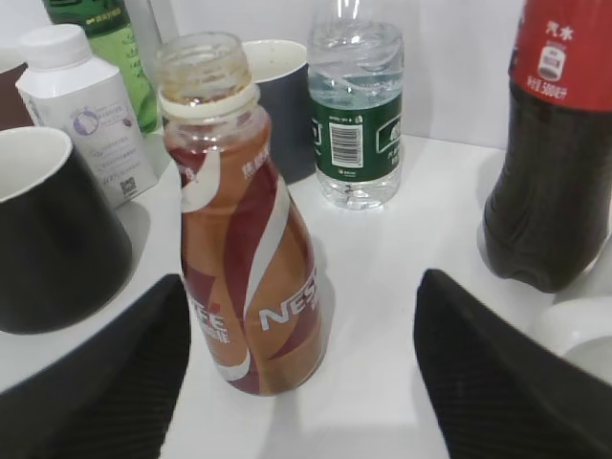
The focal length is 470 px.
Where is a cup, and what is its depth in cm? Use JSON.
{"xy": [64, 241], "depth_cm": 24.4}
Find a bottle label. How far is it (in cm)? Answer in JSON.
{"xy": [356, 141], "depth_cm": 28.7}
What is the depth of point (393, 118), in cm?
28.8
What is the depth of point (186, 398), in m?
0.223
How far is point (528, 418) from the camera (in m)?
0.067
